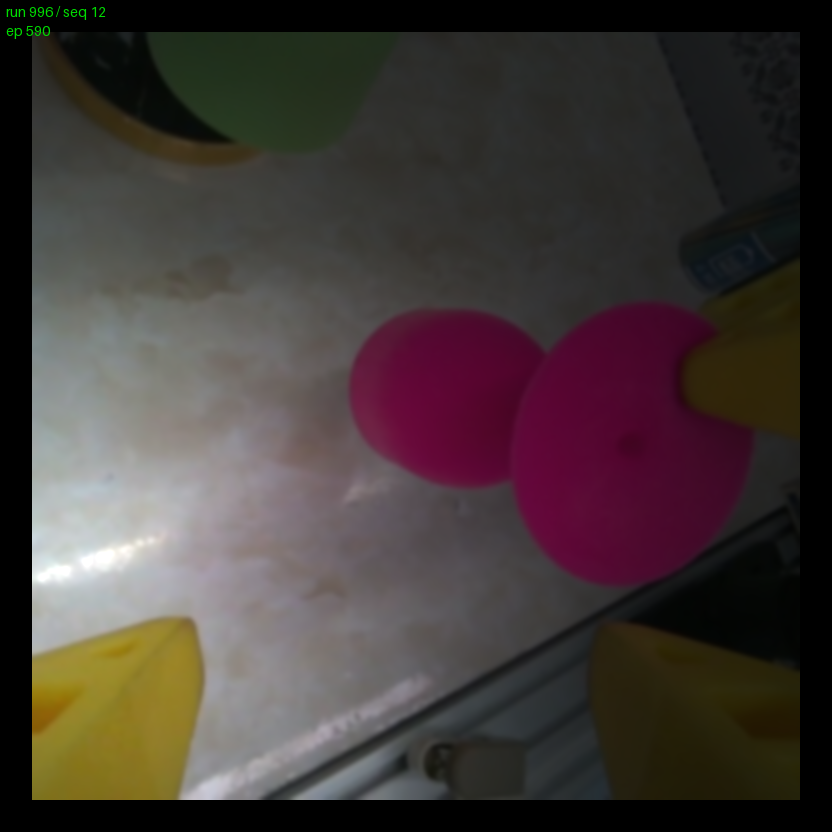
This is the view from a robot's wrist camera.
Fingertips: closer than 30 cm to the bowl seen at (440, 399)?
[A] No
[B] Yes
B
